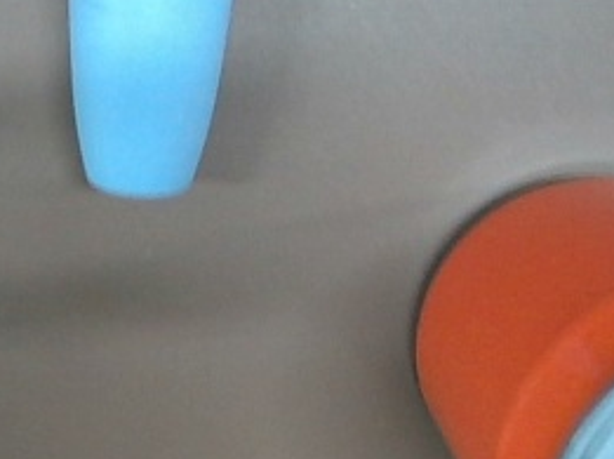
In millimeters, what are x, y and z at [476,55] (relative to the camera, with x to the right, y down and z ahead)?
(86, -90, 486)

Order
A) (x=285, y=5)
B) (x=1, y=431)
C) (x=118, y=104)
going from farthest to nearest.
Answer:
1. (x=1, y=431)
2. (x=285, y=5)
3. (x=118, y=104)

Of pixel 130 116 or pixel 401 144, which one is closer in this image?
pixel 130 116

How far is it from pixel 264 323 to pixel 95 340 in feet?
0.32

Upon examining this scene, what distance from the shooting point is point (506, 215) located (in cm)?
47.9

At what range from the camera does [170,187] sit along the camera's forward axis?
0.45 metres

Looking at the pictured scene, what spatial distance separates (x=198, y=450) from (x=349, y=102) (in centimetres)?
21.9

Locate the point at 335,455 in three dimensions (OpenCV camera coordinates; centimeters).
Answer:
(1.6, 13.4, 53.5)

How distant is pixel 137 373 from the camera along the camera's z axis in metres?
0.52

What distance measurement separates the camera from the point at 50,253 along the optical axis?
496 mm

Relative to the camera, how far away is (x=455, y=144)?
49.7 centimetres

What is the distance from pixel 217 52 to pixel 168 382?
19.5 cm

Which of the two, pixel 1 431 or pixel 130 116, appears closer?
pixel 130 116

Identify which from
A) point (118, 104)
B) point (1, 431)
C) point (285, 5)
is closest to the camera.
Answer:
point (118, 104)

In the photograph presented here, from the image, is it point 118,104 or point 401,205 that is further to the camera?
point 401,205

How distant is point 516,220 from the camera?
1.534ft

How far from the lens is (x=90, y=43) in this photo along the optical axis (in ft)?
1.38

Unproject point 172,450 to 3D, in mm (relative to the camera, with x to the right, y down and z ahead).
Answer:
(-80, 131, 528)

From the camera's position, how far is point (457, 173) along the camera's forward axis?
0.50 metres

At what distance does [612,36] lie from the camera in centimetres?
48.9

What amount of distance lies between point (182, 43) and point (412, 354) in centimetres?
22.2

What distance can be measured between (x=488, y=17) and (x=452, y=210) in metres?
0.10

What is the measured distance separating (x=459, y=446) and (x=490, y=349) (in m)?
0.06
